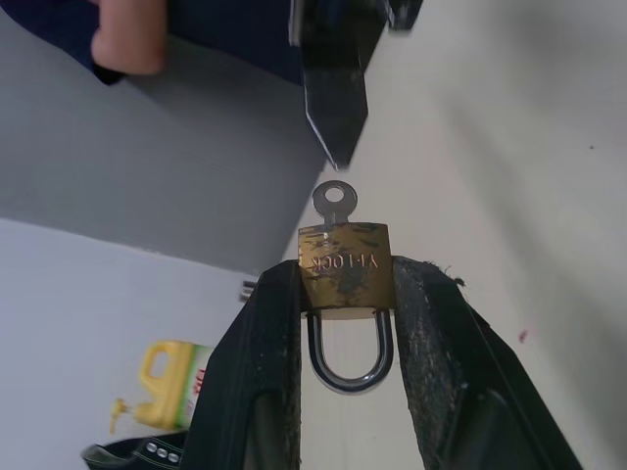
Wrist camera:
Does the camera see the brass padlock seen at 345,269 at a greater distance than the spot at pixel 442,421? yes
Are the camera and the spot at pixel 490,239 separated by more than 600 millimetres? no
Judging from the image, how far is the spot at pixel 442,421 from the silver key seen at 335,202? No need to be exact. 6 centimetres
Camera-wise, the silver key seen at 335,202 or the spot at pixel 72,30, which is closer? the silver key seen at 335,202
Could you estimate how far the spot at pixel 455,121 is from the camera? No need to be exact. 28 centimetres
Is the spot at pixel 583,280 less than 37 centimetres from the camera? yes
